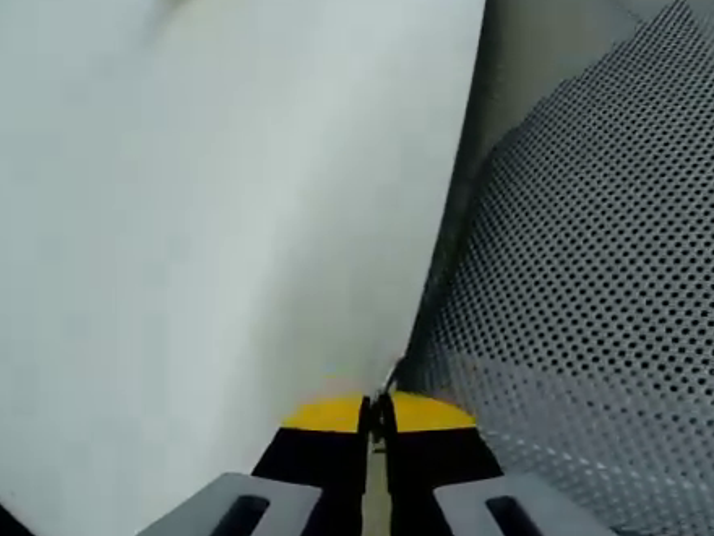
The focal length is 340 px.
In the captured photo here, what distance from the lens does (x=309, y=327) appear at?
134 millimetres

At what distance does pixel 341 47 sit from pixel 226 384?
0.526ft

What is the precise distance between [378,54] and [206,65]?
0.084 metres

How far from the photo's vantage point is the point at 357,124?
141 mm

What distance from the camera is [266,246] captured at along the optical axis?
132mm

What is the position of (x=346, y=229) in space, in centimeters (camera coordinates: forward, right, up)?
(13.8, -0.4, 1.5)

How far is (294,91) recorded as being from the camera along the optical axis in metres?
0.137

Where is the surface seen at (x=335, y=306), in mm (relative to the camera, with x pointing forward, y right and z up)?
(136, -9, -15)

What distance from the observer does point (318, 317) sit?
13.5 cm

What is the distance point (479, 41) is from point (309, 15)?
0.106m

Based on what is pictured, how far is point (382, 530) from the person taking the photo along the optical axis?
0.432 feet

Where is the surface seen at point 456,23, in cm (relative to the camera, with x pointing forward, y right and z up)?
(15.5, 5.7, 14.0)

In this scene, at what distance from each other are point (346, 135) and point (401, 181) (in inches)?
1.22

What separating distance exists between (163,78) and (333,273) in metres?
0.123

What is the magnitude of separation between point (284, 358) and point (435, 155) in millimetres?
109

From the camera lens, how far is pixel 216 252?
5.06 inches

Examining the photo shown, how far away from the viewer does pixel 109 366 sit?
117 mm

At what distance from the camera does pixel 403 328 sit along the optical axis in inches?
5.51
